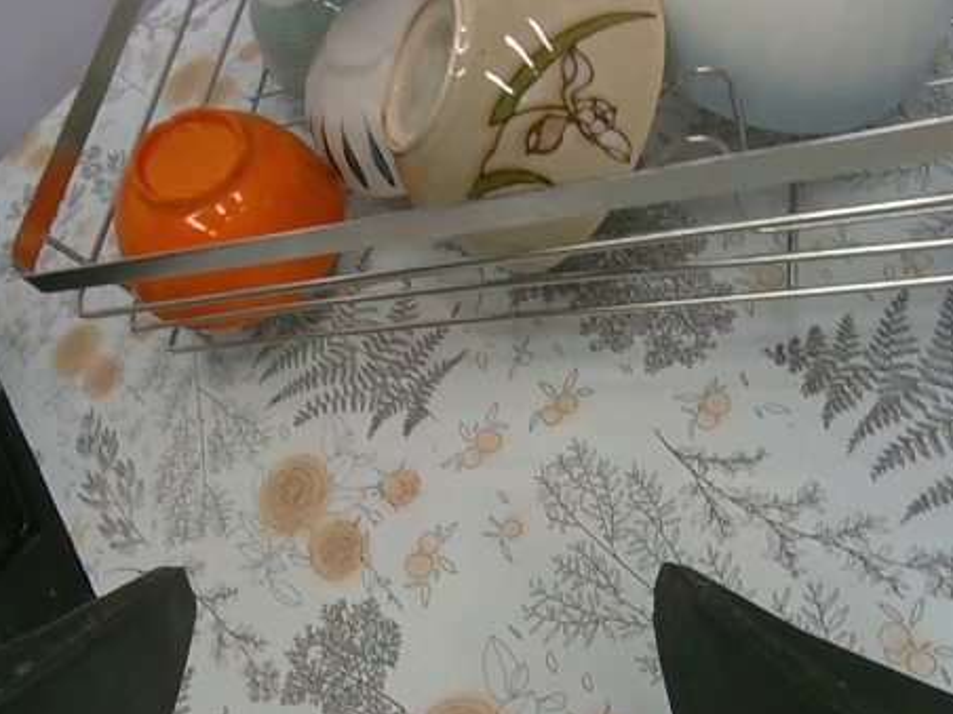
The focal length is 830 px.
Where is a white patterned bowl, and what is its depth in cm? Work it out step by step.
Pixel: (823, 47)
Opposite edges: (669, 49), (937, 49)
Apparent size = 937 − 669 = 268 px
Physical size ≈ 9.0 cm
Depth = focal length × physical size ÷ apparent size = 830 × 9.0 ÷ 268 = 27.9 cm
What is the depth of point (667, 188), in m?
0.24
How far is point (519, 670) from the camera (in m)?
0.31
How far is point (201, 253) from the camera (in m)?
0.31
